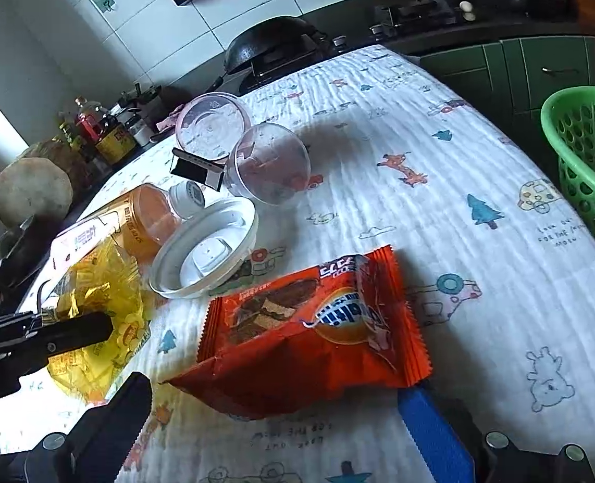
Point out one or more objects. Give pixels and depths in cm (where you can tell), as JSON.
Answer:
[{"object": "clear plastic cup", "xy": [270, 170]}, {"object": "orange snack packet", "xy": [314, 329], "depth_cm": 11.2}, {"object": "yellow wrapper", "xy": [101, 297], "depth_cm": 15.8}]

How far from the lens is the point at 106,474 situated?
0.194 ft

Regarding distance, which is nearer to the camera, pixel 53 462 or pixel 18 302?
pixel 53 462

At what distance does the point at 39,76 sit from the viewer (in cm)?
89.5

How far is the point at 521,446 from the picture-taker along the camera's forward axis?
76 mm

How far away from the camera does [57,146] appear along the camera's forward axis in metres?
0.788

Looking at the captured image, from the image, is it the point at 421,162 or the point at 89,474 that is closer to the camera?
the point at 89,474

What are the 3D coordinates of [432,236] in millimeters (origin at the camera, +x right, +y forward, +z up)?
(74, 166, 5)

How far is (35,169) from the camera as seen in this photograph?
0.763 metres

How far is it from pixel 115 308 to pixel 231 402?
0.320 ft

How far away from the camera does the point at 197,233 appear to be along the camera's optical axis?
0.267 meters

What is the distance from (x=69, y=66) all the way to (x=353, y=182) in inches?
59.56

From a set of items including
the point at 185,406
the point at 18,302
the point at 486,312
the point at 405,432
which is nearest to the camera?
the point at 405,432

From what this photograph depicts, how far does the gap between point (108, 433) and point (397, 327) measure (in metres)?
0.106

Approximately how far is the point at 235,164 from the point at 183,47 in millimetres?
1170

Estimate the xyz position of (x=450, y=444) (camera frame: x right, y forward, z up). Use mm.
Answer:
(43, 66, -52)

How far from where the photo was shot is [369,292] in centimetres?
13.1

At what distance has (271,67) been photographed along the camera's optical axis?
852 millimetres
